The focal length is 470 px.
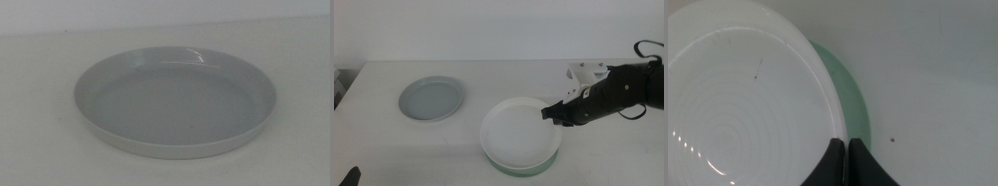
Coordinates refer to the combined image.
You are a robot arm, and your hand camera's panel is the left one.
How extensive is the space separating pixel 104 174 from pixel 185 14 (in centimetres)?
32.0

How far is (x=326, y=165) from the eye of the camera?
389 millimetres

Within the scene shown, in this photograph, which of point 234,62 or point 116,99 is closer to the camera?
point 116,99

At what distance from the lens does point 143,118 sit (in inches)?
17.41

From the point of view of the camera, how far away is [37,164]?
1.253ft

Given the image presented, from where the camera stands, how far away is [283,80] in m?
0.517

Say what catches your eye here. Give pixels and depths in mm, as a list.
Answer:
- grey-blue bowl [175, 99]: 472 mm

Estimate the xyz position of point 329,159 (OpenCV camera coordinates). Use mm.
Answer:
(129, 53, 398)

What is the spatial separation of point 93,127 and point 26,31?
0.270 meters

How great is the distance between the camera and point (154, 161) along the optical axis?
389 millimetres

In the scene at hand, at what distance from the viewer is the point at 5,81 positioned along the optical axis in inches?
20.06

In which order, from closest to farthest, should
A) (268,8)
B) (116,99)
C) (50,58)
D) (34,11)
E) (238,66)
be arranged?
(116,99) → (238,66) → (50,58) → (34,11) → (268,8)

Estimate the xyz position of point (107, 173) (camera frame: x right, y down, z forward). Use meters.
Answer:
(-0.046, 0.064, 0.375)

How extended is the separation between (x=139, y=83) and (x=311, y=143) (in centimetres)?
18.0

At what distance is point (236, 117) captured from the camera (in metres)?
0.445

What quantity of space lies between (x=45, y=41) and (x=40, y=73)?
0.316 feet

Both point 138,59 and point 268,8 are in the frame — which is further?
point 268,8

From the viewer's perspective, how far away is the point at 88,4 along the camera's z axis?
0.609 m
